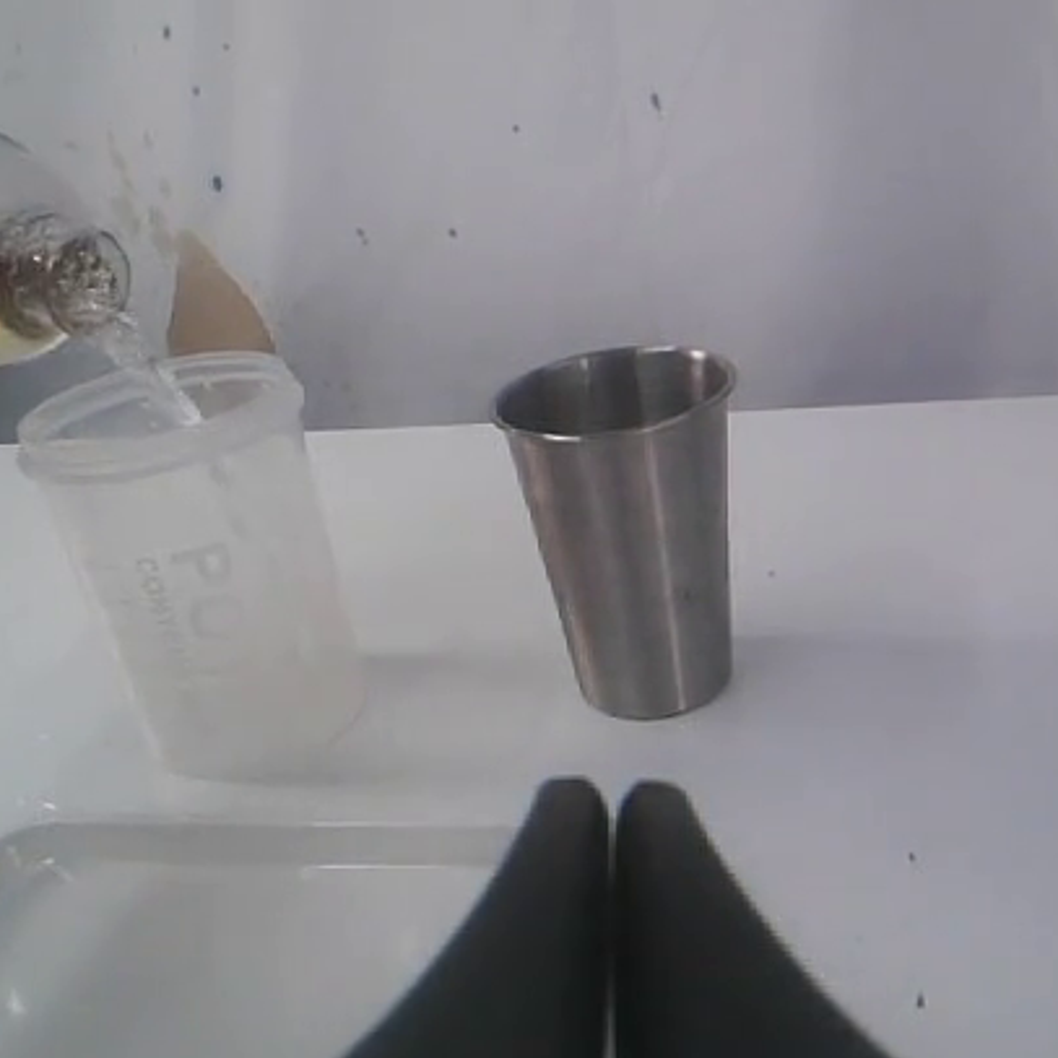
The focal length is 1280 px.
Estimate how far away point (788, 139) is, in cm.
79.6
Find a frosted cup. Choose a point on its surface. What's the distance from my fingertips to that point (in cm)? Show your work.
Where the fingertips would meet: pixel (608, 929), depth ≈ 12.0 cm
Frosted cup: pixel (188, 521), depth ≈ 45.5 cm
Forward = object depth - fingertip depth = 45.5 - 12.0 = 33.5 cm
Right of the fingertips ≈ -14.4 cm
Down from the fingertips ≈ -5.1 cm
Straight-line distance = √(forward² + right² + down²) = √(33.5² + (-14.4)² + (-5.1)²) = 36.8 cm
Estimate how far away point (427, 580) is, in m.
0.641
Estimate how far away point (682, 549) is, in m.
0.454
